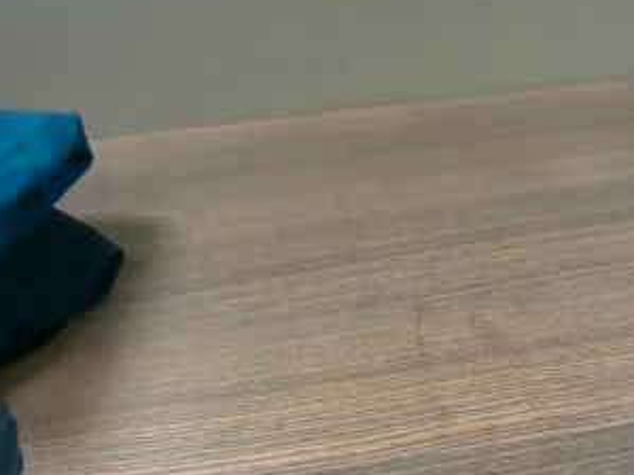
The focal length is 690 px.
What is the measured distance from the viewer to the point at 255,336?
375 millimetres

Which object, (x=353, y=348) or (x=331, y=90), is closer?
(x=353, y=348)

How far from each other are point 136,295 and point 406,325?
0.530ft

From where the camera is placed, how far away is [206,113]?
61.6 cm

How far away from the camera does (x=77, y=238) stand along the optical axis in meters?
0.41

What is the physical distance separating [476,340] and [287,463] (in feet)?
0.38

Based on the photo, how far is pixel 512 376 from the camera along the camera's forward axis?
0.33m

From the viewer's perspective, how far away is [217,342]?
37.6 cm

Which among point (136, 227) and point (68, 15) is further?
point (68, 15)

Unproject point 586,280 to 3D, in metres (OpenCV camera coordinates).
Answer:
(0.153, 0.024, 0.384)

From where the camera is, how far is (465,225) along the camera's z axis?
1.447 ft

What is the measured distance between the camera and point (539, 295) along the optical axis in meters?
0.38

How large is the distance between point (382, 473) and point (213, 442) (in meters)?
0.08

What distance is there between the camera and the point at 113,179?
1.789ft

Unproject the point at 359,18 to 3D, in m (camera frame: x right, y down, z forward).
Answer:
(0.036, -0.187, 0.573)

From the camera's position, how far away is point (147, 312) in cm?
40.3

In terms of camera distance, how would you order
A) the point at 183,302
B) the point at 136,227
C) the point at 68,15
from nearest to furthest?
the point at 183,302, the point at 136,227, the point at 68,15

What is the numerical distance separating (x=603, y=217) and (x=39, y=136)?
0.35 metres

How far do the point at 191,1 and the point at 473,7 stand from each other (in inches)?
9.38

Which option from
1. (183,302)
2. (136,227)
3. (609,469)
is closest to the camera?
(609,469)

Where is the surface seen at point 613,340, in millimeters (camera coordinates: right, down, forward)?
(150, 52, 342)

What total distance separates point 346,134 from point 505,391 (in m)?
0.30
